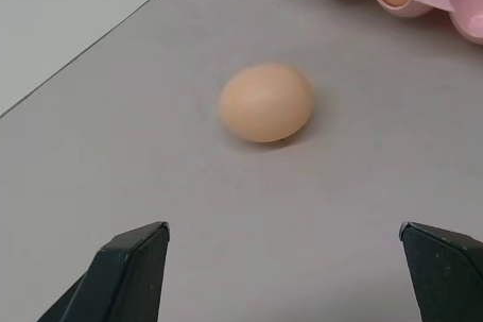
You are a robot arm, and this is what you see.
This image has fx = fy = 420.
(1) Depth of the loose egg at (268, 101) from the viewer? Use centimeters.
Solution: About 19.4 cm.
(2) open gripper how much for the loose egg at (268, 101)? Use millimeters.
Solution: Maybe 47 mm.
